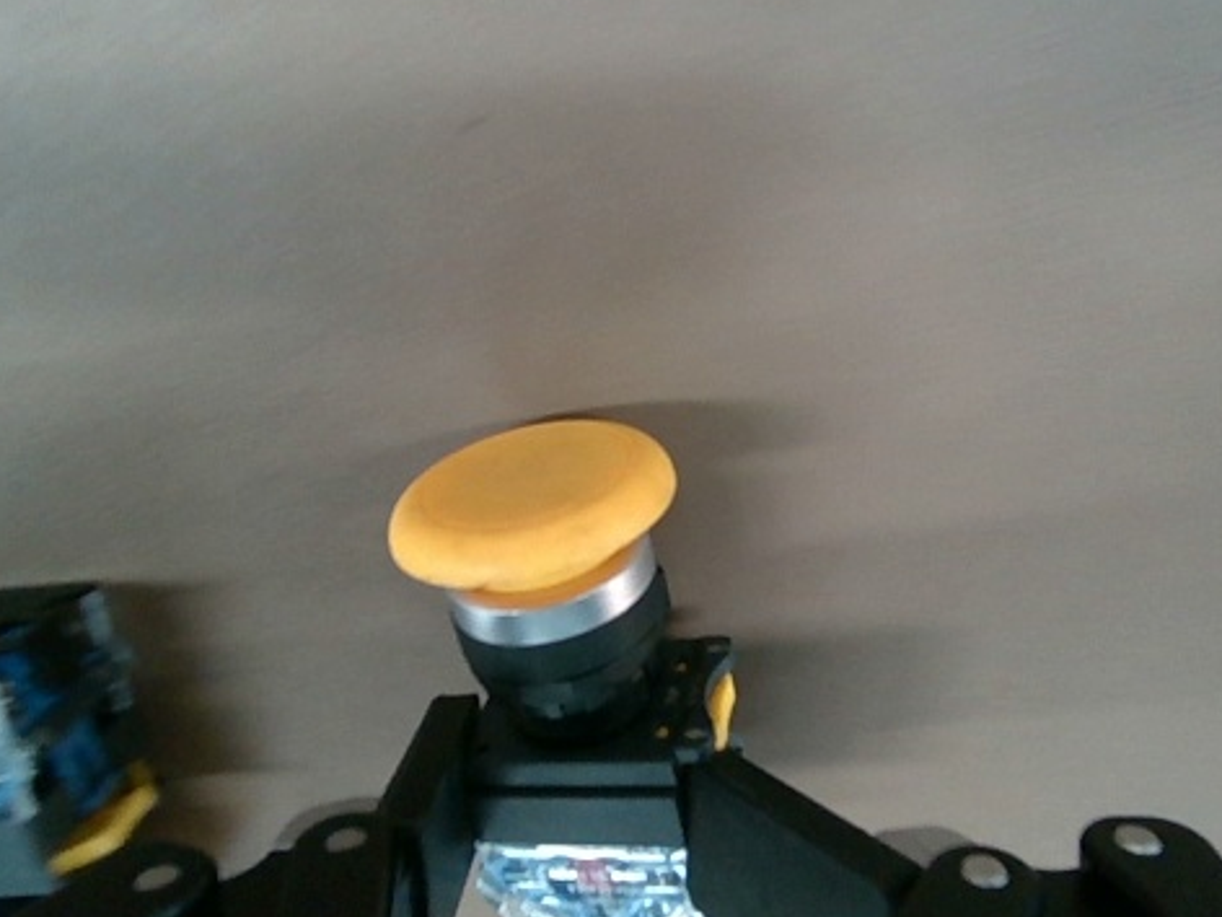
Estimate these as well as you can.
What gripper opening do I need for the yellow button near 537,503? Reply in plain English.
Roughly 3.8 cm.

